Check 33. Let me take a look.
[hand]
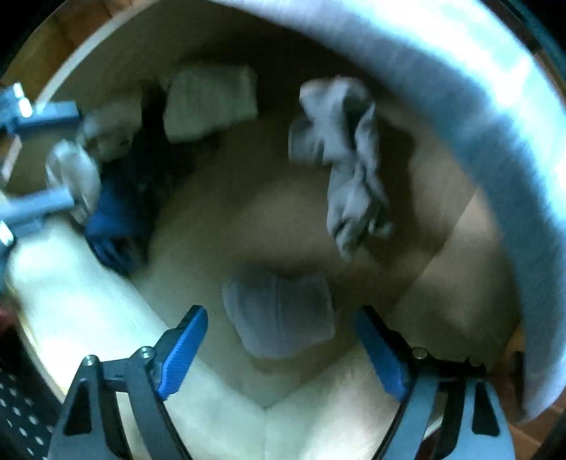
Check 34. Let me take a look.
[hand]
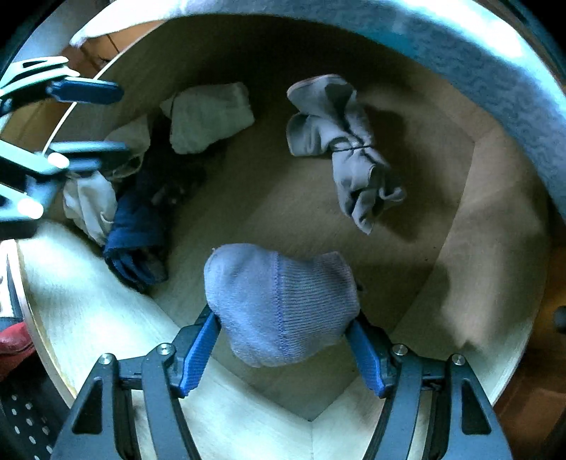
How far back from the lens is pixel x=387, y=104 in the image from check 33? around 158 mm
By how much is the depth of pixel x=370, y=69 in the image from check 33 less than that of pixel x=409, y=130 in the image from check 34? 35 mm
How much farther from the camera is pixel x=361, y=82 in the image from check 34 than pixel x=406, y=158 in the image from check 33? 34 mm
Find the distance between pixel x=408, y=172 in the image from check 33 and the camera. around 165 mm
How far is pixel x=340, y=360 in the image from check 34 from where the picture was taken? around 171 mm
